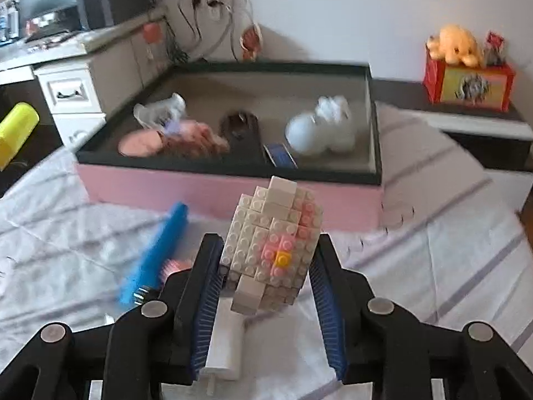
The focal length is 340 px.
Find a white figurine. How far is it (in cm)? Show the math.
Pixel: (321, 132)
Opposite edges: (284, 130), (354, 122)
Apparent size = √((354 - 284)² + (130 - 122)²) = 70 px
True size ≈ 6.8 cm
Distance = focal length · true size / apparent size = 340 · 6.8 / 70 = 33.0 cm
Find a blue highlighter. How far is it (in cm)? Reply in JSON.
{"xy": [154, 257], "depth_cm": 23.2}
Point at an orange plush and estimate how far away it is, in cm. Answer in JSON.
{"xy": [456, 45], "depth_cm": 97.0}
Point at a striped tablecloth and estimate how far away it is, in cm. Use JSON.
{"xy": [437, 262], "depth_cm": 22.0}
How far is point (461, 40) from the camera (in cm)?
95.7
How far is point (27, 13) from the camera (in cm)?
134.7
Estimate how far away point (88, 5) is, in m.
1.060
